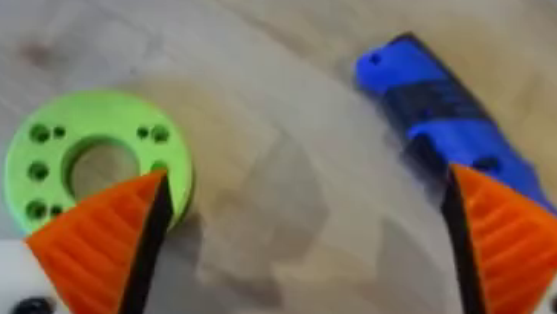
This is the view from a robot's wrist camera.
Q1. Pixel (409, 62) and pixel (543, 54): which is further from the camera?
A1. Pixel (543, 54).

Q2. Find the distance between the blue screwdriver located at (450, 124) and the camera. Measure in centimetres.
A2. 30.2 cm.

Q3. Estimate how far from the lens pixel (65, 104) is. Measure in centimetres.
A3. 28.3 cm.

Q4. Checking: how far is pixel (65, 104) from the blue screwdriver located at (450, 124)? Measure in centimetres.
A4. 20.1 cm.

